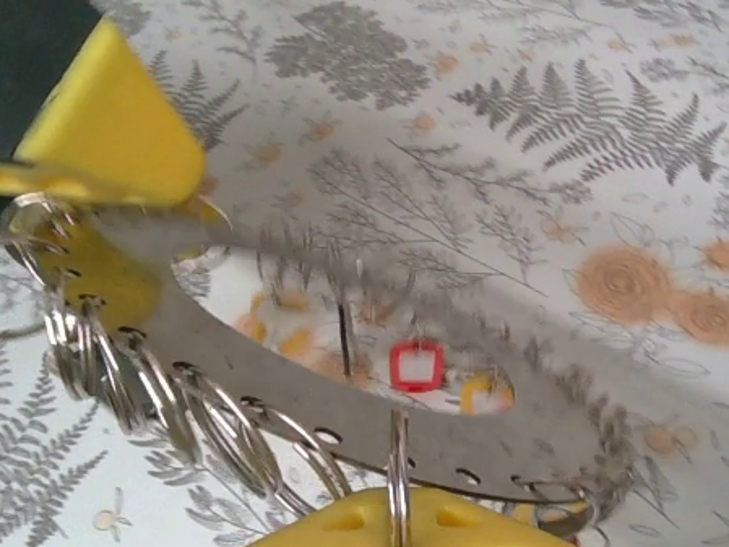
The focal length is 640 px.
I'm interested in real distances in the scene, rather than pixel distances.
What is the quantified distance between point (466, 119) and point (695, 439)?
0.219m

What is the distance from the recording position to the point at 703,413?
0.856 feet

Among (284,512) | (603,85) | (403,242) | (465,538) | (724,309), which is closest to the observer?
(465,538)

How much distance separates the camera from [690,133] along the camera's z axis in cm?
35.3

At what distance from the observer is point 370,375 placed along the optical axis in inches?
11.46

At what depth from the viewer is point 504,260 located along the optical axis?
1.046 ft

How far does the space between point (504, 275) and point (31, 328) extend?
0.243 m

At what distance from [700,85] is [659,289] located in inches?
6.17

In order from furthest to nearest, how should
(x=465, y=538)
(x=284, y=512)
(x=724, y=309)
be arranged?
(x=724, y=309) > (x=284, y=512) > (x=465, y=538)

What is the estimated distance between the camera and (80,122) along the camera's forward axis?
13.0cm

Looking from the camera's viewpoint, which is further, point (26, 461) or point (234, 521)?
point (26, 461)

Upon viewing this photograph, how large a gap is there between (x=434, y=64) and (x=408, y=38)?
3.5 centimetres

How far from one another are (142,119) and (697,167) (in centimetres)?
30.5

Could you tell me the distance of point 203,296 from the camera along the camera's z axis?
32.9cm

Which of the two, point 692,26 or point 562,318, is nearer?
point 562,318

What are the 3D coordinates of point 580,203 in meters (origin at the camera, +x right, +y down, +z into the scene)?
(0.115, -0.037, 0.334)

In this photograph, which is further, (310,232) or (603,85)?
(603,85)

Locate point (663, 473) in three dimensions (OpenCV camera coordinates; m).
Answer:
(0.121, 0.081, 0.249)

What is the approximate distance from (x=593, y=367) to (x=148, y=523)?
0.664ft

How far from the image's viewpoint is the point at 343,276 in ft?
1.069

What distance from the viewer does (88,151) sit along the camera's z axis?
0.133 m

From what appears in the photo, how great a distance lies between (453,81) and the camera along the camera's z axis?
40.2 cm

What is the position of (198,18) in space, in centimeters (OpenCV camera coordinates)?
(-12.4, -19.1, 47.9)
